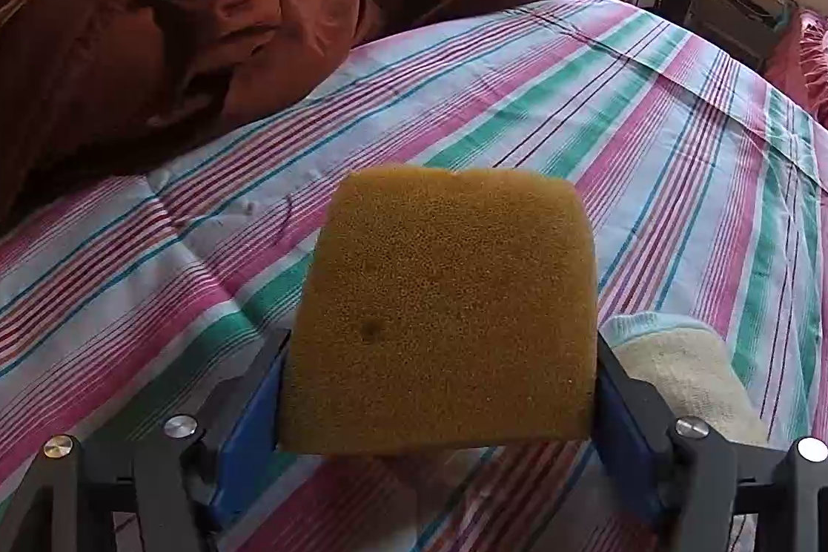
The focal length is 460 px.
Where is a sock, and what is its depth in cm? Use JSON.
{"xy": [682, 369], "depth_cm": 12.6}
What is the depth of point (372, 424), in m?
0.086
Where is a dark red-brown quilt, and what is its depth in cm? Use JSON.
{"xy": [96, 42], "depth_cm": 13.3}
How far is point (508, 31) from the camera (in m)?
0.362
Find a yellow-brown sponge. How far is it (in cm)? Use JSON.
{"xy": [445, 309], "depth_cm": 10.1}
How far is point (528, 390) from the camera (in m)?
0.089
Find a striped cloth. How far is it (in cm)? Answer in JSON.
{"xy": [704, 153], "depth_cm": 28.9}
